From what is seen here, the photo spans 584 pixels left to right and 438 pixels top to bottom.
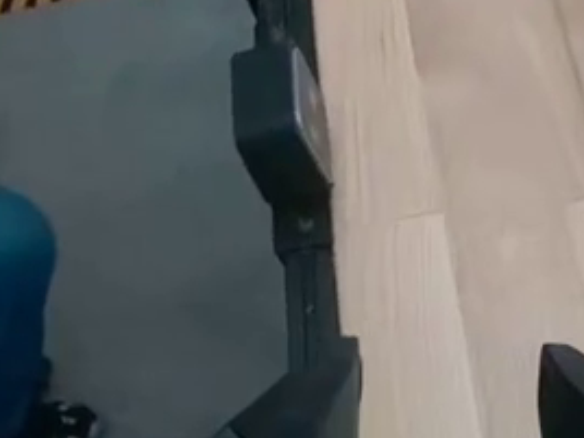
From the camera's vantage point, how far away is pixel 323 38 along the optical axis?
34.0 cm

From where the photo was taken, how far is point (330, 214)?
290 mm

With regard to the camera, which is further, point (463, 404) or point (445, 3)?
point (445, 3)

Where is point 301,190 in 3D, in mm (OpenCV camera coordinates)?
(5, -11, 281)

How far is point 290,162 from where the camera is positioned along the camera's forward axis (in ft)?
0.87

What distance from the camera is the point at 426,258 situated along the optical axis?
270 millimetres

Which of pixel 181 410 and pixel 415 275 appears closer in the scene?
pixel 415 275

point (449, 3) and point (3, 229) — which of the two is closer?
point (449, 3)

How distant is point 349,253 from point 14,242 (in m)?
0.52

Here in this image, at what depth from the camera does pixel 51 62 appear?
1.63m

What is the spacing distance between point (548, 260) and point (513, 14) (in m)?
0.13

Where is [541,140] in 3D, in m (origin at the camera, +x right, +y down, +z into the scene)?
(0.103, -0.032, 0.283)

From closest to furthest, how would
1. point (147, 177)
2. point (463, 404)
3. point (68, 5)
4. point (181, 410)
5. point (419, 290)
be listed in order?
point (463, 404) → point (419, 290) → point (181, 410) → point (147, 177) → point (68, 5)

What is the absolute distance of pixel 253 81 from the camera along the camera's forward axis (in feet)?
0.87

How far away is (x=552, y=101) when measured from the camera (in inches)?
11.47

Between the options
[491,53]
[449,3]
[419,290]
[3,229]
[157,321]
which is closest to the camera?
[419,290]

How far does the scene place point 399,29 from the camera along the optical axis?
0.33m

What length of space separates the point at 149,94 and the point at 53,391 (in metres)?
0.62

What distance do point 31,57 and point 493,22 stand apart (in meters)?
1.50

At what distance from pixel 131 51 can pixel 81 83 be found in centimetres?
12.5

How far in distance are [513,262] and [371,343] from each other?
0.06m

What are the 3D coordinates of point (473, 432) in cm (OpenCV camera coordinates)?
(6.2, 7.3, 23.3)

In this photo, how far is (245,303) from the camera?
4.024 ft
